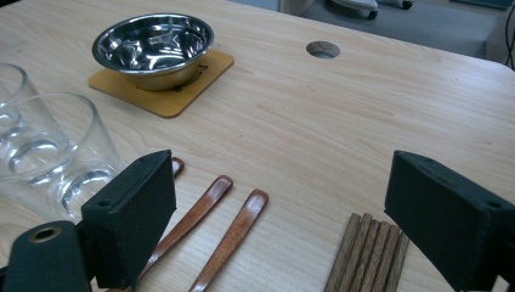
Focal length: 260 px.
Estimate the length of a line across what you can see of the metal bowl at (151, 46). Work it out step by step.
Real size ≈ 12.2 cm
Edges: (92, 51), (205, 51)
Apparent size = 205 − 92 = 113 px
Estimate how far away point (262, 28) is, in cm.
42.6
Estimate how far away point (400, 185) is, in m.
0.09
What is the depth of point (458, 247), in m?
0.07
